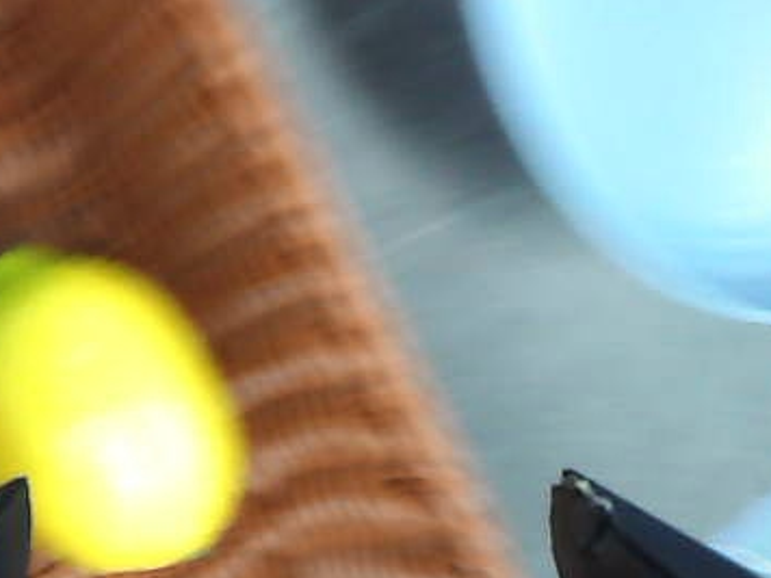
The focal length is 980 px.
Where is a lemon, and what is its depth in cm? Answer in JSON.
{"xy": [89, 392], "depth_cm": 20.6}
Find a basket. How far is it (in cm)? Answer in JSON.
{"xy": [31, 70], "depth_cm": 26.4}
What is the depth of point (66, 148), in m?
0.267
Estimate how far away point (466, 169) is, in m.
0.326
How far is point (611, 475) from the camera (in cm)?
33.3
